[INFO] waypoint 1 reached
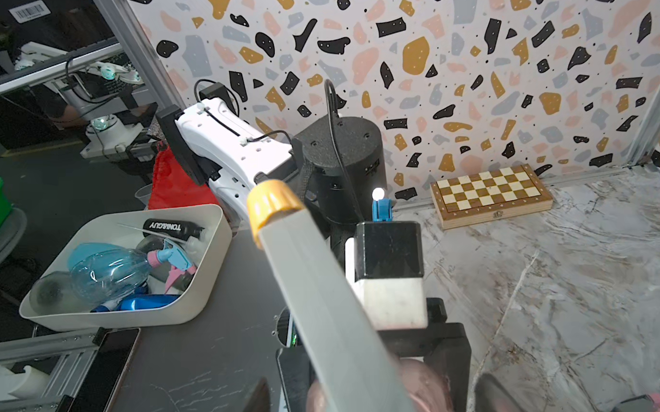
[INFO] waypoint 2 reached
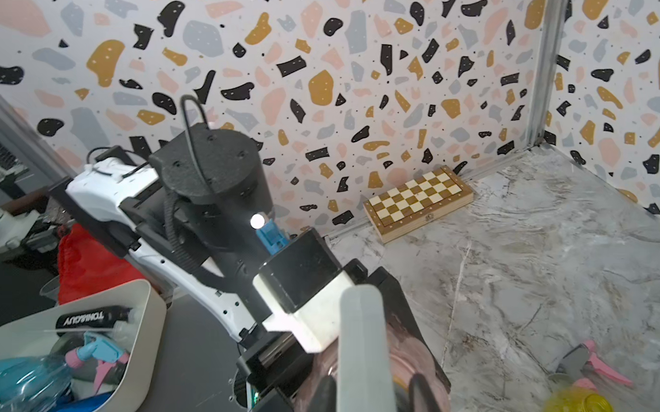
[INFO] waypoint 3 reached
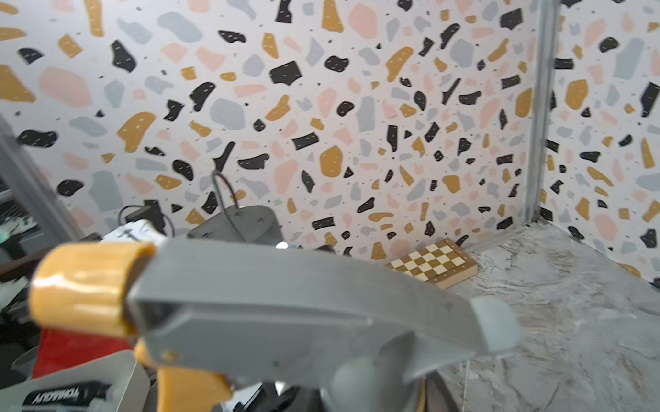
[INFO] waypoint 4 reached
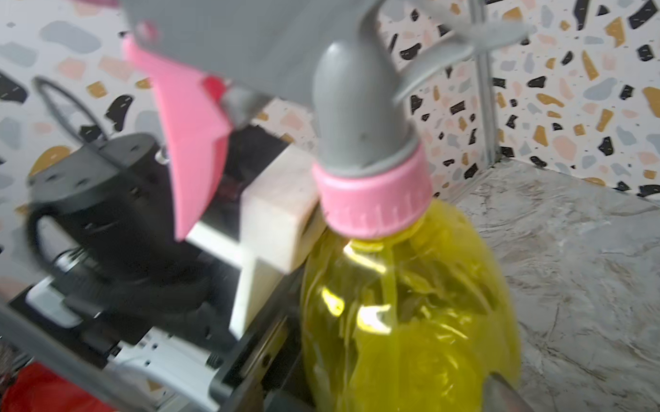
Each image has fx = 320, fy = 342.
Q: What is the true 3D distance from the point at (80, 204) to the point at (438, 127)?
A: 77.7cm
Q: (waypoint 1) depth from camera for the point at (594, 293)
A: 50.7cm
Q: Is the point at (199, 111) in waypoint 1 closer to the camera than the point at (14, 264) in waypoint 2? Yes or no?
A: Yes
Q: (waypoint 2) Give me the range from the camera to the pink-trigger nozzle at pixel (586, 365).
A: 43.3cm
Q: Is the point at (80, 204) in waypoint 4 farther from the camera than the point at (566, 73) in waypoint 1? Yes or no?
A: No
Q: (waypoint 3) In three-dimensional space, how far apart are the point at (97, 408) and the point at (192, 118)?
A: 51.0cm
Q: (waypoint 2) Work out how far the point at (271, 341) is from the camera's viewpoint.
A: 21.0cm
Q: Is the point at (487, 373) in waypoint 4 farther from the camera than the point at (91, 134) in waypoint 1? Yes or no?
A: No
